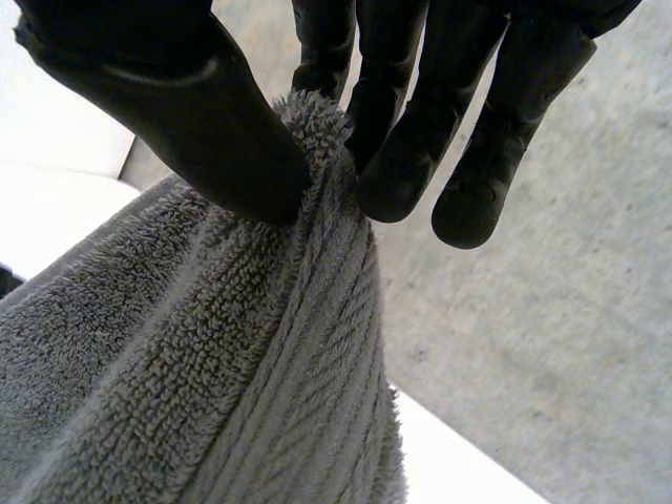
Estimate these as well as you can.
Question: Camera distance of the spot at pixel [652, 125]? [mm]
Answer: About 585mm

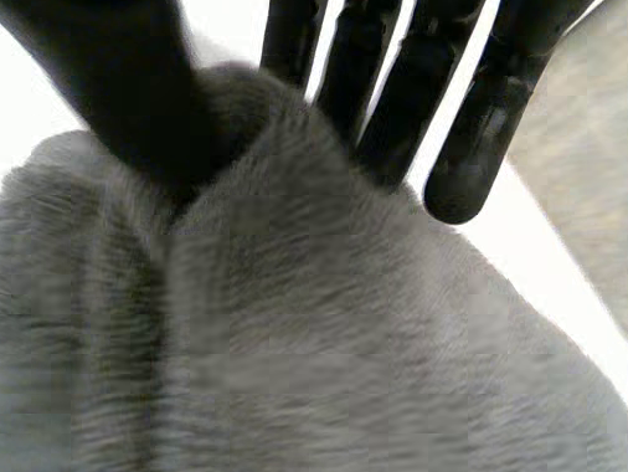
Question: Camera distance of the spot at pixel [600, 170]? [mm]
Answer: About 641mm

